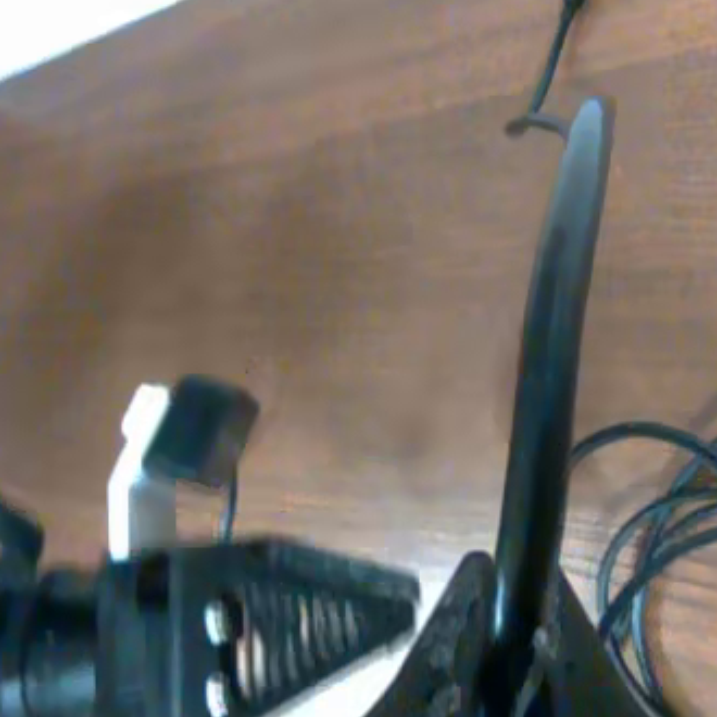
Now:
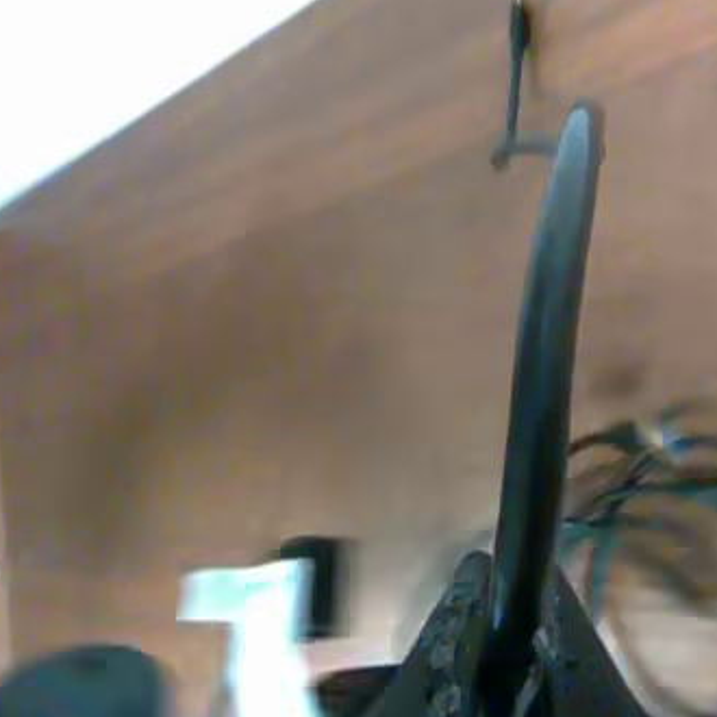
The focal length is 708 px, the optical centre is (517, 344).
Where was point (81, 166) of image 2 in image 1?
[90, 61]
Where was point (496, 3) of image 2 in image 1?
out of view
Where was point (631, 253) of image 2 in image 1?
[712, 233]
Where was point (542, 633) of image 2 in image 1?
on the gripper
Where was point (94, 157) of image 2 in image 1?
[107, 53]
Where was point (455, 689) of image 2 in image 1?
on the gripper
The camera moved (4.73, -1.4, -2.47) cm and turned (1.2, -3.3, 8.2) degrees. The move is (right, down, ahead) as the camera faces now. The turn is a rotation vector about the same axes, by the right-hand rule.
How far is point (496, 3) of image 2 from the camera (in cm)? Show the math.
In image 1: out of view, so can't triangulate
Depth ≈ 40.6 cm
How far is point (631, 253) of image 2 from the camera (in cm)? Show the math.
In image 1: (712, 233)
Lens distortion: small
Corrected for the turn = (712, 233) rotated by (-1.2, 3.3, -8.2) degrees = (739, 216)
Shift in x = 739 − 631 = 108 px
Pixels from centre = 739 − 517 = 222 px
Depth = (focal length × move right − pixels from centre × move ahead) ÷ shift = (708 × 4.73 − 222 × (-2.47)) ÷ 108 = (3348.84 − (-548.34)) ÷ 108 = 3897.18 ÷ 108 = 36.1 cm
